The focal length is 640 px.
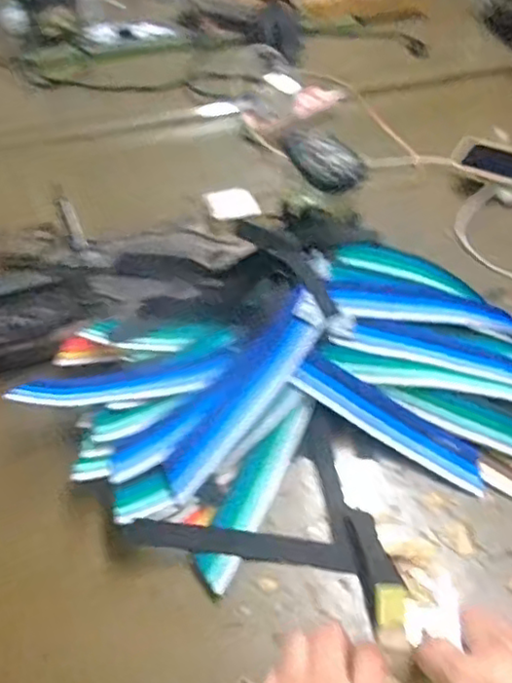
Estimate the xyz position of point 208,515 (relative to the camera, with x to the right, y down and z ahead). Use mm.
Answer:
(-33, 125, 459)

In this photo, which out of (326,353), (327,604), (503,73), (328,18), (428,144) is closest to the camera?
(327,604)

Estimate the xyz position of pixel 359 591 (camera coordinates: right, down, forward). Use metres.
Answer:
(0.069, 0.167, 0.420)

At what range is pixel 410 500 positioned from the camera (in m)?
0.468

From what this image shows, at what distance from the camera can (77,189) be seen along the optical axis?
0.982m

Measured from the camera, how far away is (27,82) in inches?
40.65

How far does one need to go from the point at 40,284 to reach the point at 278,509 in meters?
0.295

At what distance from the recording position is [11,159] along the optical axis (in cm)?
100.5

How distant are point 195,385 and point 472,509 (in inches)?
9.12

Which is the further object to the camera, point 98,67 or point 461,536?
point 98,67

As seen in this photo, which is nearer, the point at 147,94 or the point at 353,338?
the point at 353,338

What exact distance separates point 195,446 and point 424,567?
0.187 metres

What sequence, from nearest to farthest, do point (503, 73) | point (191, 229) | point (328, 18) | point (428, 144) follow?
point (191, 229), point (428, 144), point (503, 73), point (328, 18)

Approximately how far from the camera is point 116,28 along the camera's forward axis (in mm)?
1141

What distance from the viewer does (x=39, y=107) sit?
3.371ft

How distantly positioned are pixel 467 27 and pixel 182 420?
100.1 cm

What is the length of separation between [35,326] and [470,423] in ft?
1.239

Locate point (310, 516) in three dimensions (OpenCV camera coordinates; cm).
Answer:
(4.0, 12.9, 46.5)

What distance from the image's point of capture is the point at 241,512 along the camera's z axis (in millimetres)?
462

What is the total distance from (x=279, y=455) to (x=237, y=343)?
10.0 centimetres

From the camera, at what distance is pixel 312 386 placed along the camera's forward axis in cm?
50.6

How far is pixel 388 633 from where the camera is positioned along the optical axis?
0.390 meters

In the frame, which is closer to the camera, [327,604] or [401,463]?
[327,604]
